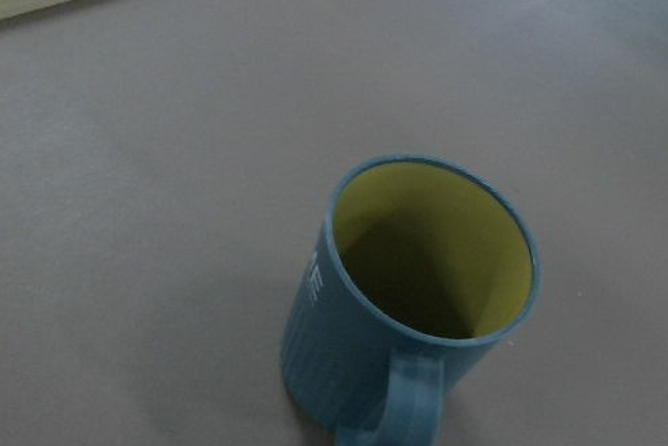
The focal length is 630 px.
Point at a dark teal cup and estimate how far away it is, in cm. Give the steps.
Pixel: (424, 273)
Endpoints: (310, 415), (483, 181)
Size in pixels = √((483 − 310)² + (415 − 181)²) = 291 px
Actual size ≈ 11.6 cm
Distance = focal length × actual size / size in pixels = 630 × 11.6 / 291 = 25.1 cm
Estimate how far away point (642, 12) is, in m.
0.624
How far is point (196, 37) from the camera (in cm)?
39.5
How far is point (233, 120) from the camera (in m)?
0.360
